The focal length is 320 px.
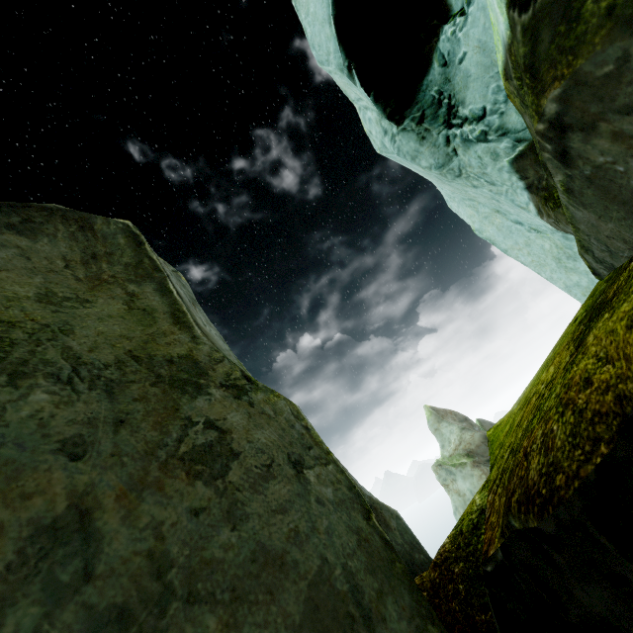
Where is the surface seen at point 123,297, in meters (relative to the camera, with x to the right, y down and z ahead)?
(-0.87, -0.09, 1.43)

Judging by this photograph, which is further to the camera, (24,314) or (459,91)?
(459,91)

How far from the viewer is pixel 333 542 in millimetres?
871

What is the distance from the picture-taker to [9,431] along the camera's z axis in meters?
0.70

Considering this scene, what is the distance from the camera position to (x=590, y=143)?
702mm

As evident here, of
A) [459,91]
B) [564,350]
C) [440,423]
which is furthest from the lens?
[440,423]

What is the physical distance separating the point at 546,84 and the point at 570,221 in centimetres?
61

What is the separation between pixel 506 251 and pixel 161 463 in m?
3.50

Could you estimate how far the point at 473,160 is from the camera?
2.16 metres

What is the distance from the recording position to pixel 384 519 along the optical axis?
7.30 ft

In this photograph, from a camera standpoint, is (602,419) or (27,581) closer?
(27,581)

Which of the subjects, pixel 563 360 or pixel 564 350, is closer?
pixel 563 360

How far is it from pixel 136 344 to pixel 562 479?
1.29 meters

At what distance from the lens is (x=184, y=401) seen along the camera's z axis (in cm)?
101

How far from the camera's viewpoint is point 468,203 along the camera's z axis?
324cm

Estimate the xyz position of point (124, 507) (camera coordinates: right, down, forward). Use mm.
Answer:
(-428, 425, 704)

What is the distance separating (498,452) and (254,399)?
1.10m

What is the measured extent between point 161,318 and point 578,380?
145cm

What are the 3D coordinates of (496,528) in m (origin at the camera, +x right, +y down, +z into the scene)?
(0.57, 0.68, 1.01)

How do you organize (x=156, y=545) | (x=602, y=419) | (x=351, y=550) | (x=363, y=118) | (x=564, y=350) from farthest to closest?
(x=363, y=118)
(x=564, y=350)
(x=351, y=550)
(x=156, y=545)
(x=602, y=419)

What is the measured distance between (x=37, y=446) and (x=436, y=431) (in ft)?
164

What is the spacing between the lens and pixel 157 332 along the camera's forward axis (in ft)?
4.17

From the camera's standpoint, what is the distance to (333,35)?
2.00 meters
